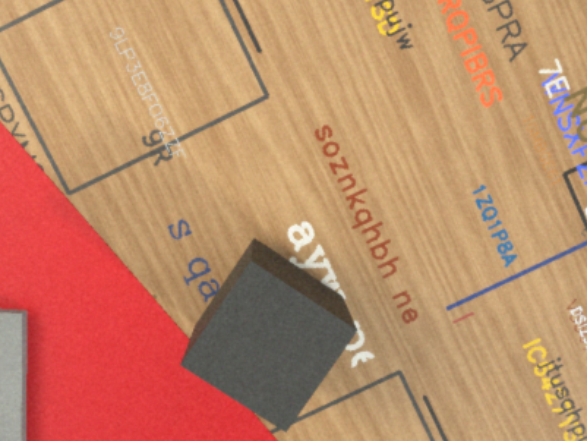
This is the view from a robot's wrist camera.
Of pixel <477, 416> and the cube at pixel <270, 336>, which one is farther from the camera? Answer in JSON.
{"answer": "pixel <477, 416>"}
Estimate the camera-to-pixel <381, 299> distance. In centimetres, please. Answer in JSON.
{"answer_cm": 23.5}
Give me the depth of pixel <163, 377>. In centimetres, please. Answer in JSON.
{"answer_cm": 23.6}
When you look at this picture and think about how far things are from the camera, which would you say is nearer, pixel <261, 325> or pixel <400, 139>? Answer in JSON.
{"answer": "pixel <261, 325>"}
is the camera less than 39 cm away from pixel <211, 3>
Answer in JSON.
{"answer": true}
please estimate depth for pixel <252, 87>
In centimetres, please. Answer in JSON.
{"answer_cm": 22.2}
